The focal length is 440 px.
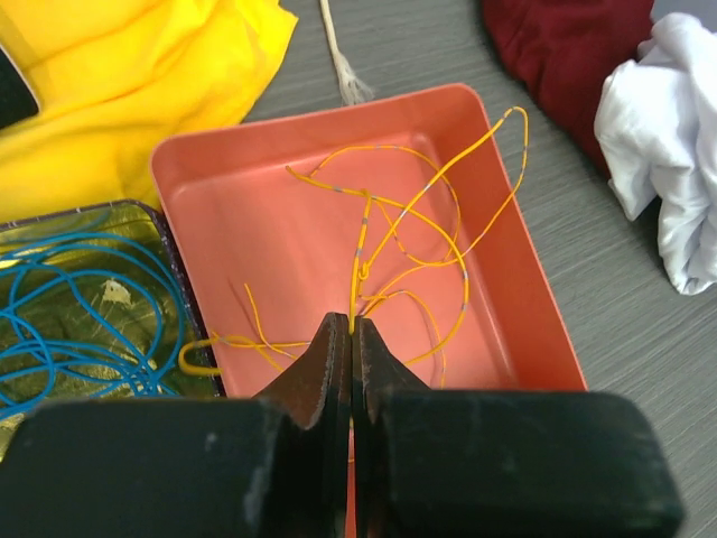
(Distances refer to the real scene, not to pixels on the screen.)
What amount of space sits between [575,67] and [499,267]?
170 millimetres

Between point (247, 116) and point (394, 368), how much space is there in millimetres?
222

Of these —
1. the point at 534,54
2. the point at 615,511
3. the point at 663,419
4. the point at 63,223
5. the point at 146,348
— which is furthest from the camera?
the point at 663,419

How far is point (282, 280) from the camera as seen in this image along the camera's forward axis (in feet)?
0.854

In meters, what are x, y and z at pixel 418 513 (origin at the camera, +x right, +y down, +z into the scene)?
(0.004, 0.016, 0.029)

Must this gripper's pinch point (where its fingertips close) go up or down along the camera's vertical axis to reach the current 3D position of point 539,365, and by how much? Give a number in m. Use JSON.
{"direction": "down", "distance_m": 0.041}

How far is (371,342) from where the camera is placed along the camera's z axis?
112 mm

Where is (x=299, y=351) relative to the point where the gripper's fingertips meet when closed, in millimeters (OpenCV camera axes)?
(-32, 28, 108)

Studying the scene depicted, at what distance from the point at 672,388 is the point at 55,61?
0.460 meters

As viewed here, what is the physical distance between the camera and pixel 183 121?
0.236m

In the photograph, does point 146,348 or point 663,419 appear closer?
point 146,348

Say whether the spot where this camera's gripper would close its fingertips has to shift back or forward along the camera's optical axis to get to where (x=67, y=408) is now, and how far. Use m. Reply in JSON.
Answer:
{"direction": "back", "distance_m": 0.116}

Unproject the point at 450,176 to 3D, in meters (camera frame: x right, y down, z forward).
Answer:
(0.061, -0.064, 0.296)

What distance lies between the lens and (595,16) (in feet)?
1.065

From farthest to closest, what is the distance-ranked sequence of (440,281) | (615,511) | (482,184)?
(440,281)
(482,184)
(615,511)

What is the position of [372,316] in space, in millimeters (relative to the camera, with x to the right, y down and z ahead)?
(8, 28, 275)

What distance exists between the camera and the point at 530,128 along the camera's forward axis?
1.112ft

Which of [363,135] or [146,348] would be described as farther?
[363,135]

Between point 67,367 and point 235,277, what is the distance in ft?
0.302

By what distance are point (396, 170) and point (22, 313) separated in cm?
22.2

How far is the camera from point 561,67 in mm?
321

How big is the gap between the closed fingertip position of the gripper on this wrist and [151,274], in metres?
0.126

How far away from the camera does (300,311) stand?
10.28 inches

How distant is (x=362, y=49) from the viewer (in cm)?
30.2

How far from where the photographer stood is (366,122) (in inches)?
10.03

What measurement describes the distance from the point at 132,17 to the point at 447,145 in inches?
7.45
